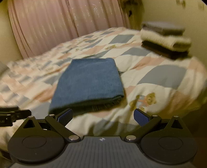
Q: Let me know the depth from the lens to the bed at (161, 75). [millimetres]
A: 278 mm
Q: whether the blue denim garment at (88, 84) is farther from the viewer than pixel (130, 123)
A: Yep
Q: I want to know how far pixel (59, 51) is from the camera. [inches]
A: 40.5 in
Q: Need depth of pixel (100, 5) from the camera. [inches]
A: 56.6 in
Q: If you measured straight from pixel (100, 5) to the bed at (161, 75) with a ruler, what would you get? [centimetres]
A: 204.1 cm
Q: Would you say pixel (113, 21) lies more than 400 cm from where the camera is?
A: Nope
